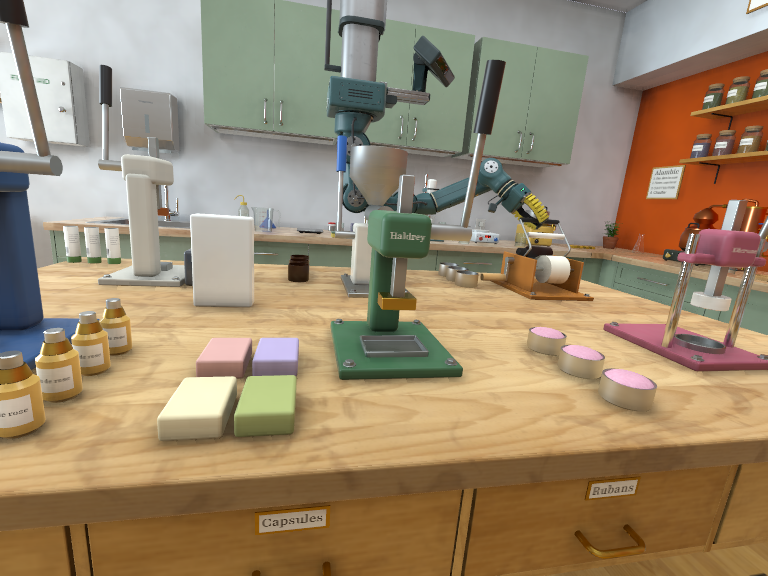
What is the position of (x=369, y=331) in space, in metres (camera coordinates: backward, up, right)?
(-0.619, -0.073, -0.024)

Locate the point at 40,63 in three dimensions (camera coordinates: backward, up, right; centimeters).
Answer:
(-213.9, 129.5, -198.2)

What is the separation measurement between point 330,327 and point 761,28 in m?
2.934

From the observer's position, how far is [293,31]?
2193 millimetres

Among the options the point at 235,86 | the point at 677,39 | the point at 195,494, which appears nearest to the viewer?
the point at 195,494

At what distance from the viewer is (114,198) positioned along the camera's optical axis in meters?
2.499

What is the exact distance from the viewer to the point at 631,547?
1.416 feet

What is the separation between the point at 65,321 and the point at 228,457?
43.1 cm

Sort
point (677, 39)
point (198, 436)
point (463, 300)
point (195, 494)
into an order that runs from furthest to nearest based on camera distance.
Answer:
1. point (677, 39)
2. point (463, 300)
3. point (198, 436)
4. point (195, 494)

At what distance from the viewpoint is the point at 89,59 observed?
2.299 m

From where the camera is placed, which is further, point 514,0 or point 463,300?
point 514,0

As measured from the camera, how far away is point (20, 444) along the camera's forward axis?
320 mm

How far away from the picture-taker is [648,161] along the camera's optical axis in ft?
9.822

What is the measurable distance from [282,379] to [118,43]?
2.932m

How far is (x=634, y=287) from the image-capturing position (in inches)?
95.88

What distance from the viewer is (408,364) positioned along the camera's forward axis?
503 mm

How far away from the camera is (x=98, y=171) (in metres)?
2.445

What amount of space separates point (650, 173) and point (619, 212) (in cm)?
38.8

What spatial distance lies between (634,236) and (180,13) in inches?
145.59

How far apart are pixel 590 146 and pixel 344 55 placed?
274.2cm

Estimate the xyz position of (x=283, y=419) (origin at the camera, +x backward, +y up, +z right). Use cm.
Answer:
(-35.3, -12.5, -9.6)

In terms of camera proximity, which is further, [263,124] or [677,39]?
[677,39]
